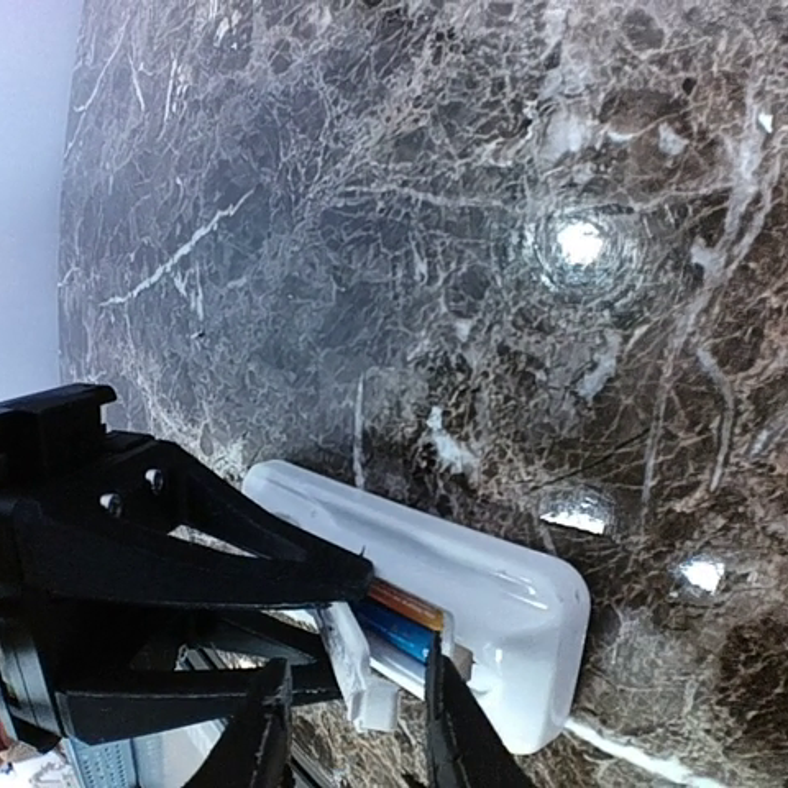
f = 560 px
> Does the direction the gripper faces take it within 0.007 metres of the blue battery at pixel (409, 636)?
Nope.
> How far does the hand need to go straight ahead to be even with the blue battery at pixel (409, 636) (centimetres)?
2 centimetres.
